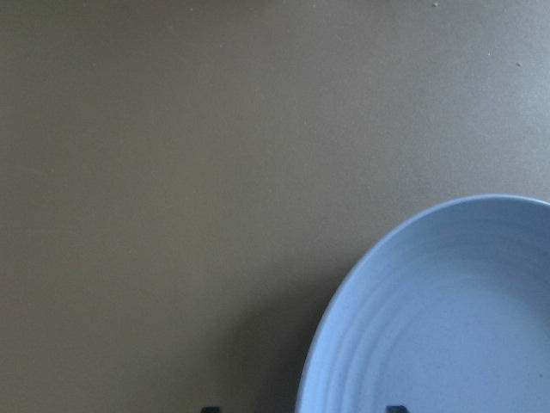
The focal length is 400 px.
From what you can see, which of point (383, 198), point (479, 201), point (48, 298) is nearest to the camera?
point (48, 298)

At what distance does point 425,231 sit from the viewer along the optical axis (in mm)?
196

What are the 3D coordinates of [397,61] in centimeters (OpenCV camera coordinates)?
(7.4, -8.9, 24.3)

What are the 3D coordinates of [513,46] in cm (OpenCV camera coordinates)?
(16.0, -11.0, 26.8)

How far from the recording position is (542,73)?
0.268 m

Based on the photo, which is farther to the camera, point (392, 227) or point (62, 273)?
point (392, 227)

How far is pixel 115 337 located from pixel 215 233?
0.206ft

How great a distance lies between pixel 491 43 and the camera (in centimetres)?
26.4

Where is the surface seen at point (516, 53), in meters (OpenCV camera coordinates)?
(0.161, -0.104, 0.267)

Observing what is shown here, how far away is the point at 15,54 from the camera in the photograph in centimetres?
19.3

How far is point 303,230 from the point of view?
204mm

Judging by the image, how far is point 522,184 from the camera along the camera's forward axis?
0.794ft

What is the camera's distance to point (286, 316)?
0.192 metres

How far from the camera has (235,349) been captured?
0.601 feet

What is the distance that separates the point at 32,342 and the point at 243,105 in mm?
147

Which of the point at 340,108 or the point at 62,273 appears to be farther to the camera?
the point at 340,108

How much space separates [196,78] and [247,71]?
2.8 cm

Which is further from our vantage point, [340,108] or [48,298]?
[340,108]

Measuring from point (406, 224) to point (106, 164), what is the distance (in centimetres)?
14.4

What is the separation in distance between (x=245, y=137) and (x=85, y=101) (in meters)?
0.080

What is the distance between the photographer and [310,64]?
0.228 meters

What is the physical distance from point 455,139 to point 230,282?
0.157 m

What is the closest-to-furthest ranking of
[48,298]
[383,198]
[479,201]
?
[48,298] → [479,201] → [383,198]
